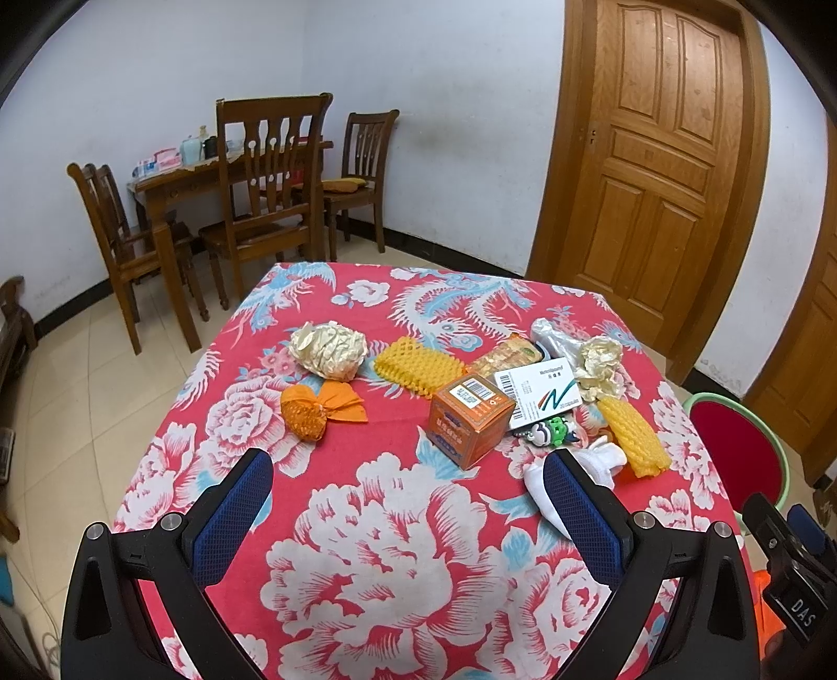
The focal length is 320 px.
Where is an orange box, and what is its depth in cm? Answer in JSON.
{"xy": [469, 411], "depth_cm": 21.2}
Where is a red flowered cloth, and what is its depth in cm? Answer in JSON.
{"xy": [382, 561], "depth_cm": 17.5}
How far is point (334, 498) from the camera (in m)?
0.207
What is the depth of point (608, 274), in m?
1.409
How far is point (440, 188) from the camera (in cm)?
161.7
